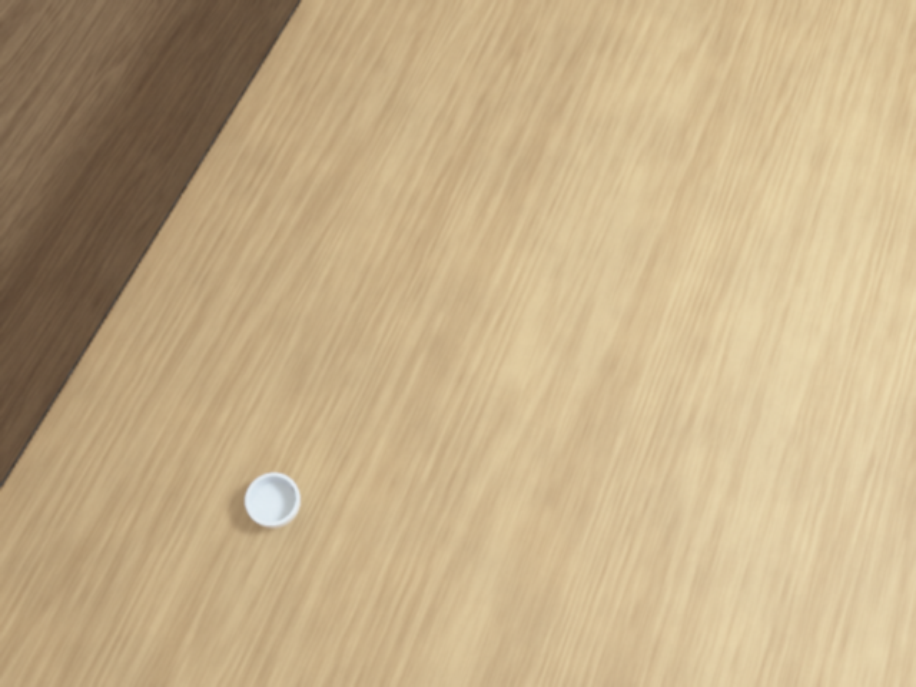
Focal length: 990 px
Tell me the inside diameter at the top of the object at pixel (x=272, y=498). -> Approx. 3.4 centimetres
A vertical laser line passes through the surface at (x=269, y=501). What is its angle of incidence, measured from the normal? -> Approx. 0 deg
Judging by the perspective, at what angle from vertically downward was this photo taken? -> Approx. 23 deg
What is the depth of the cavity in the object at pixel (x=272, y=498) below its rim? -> Approx. 1.3 centimetres
